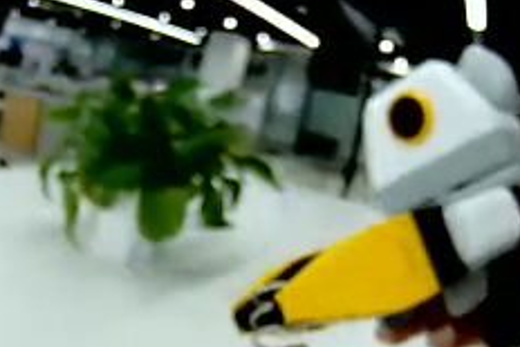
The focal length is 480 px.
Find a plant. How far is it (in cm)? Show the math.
Position in the image: (162, 148)
Endpoints: (159, 92), (159, 240)
Size in the image = 240 - 92 = 148 px
Physical size ≈ 21.3 cm
Distance = focal length · physical size / size in the image = 480 · 21.3 / 148 = 69.1 cm
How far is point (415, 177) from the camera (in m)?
0.224
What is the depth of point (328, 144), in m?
5.196
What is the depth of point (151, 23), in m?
5.511
